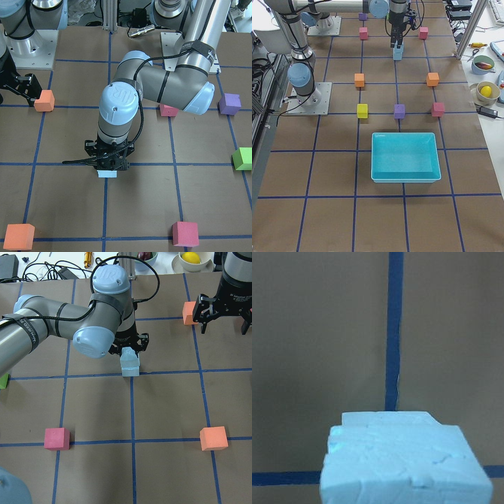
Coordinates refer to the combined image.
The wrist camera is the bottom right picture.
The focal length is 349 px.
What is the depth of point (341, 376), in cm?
24.3
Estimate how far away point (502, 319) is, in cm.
24.6
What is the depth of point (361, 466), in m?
0.13
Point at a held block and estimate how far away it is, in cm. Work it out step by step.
Pixel: (404, 490)
Endpoints: (320, 491), (492, 491)
Size in the image = 492 - 320 = 172 px
Actual size ≈ 6.2 cm
Depth = focal length * actual size / size in the image = 349 * 6.2 / 172 = 12.6 cm
